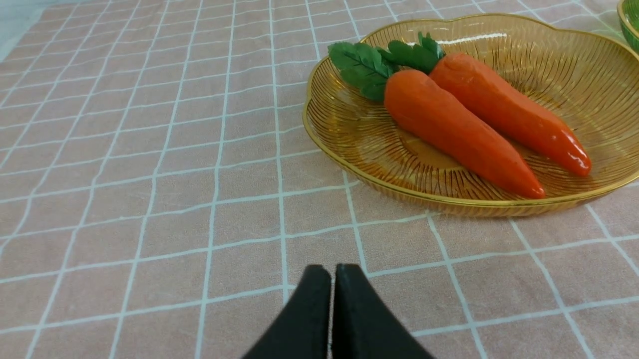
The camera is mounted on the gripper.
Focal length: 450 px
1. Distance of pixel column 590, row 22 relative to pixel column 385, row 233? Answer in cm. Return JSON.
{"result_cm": 35.4}
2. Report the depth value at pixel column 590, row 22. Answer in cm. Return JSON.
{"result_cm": 46.1}
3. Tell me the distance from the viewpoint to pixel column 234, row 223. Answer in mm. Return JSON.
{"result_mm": 306}
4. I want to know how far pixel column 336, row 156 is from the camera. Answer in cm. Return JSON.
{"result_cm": 29.6}
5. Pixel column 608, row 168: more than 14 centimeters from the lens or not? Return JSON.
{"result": true}
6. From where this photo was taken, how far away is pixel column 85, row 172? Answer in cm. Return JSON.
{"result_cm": 36.9}
